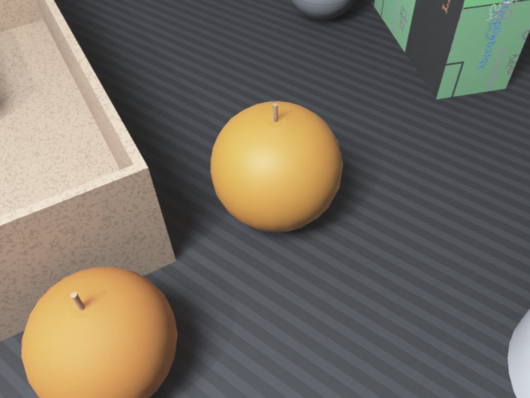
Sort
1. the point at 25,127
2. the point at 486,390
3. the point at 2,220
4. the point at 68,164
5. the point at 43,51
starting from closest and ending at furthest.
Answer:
the point at 2,220 < the point at 486,390 < the point at 68,164 < the point at 25,127 < the point at 43,51

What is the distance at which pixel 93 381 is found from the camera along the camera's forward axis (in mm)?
189

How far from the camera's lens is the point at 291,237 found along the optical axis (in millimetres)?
288

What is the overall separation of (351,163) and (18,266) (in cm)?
20.1

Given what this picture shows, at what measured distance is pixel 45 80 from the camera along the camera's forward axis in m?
0.39

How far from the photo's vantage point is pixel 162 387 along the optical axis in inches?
9.23

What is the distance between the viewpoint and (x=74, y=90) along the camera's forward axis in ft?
1.24

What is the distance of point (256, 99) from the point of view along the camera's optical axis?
370 mm

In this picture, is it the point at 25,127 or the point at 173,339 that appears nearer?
the point at 173,339

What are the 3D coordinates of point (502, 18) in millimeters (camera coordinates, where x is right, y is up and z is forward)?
(152, 115, 320)

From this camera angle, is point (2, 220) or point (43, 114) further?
point (43, 114)

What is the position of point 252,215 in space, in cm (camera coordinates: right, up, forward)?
(-0.6, -0.8, 25.6)

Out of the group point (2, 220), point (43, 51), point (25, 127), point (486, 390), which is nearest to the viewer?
point (2, 220)

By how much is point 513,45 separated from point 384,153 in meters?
0.12

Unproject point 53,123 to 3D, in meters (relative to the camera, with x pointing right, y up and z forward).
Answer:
(-0.150, 0.053, 0.354)

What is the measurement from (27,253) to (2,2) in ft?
0.98

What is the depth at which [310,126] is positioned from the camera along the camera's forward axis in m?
0.25

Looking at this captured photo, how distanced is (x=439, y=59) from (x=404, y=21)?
6.2 cm

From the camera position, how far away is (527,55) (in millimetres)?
395

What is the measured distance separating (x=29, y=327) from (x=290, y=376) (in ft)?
0.38

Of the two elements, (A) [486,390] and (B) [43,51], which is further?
(B) [43,51]

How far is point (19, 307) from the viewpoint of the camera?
0.24 metres

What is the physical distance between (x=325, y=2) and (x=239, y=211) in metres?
0.23
